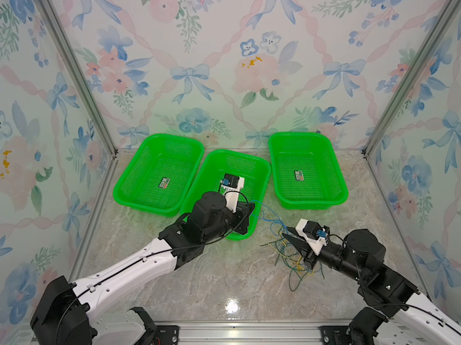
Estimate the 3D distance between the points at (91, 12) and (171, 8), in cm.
24.7
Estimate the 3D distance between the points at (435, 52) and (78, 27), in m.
1.161
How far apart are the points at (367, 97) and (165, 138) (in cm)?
85.3
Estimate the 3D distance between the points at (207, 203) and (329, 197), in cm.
67.5
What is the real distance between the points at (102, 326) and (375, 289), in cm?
54.4
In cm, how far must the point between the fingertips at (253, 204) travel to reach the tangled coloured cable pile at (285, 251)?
27.6
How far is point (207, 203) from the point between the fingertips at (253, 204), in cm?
22.2
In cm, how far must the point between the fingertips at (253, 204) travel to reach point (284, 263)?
26.8
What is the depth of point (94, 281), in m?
0.447
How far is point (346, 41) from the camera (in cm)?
89.4
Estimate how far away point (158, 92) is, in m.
1.043
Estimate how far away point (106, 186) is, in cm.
113.8
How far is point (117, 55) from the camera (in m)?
0.925
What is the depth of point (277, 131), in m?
1.184
